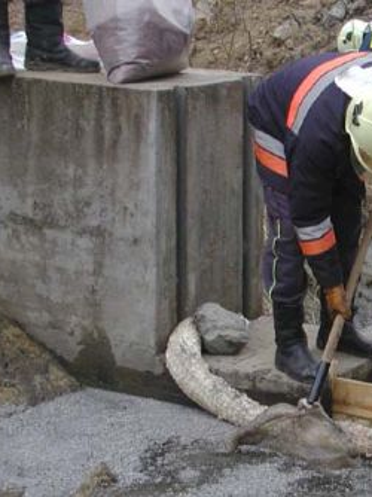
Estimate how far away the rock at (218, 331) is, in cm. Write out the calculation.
Edge pixels: (194, 322), (249, 322)
True size ≈ 23.9 cm
Apparent size = 249 − 194 = 55 px
Focal length ≈ 1160 px
Depth = focal length × true size ÷ apparent size = 1160 × 23.9 ÷ 55 = 504.1 cm
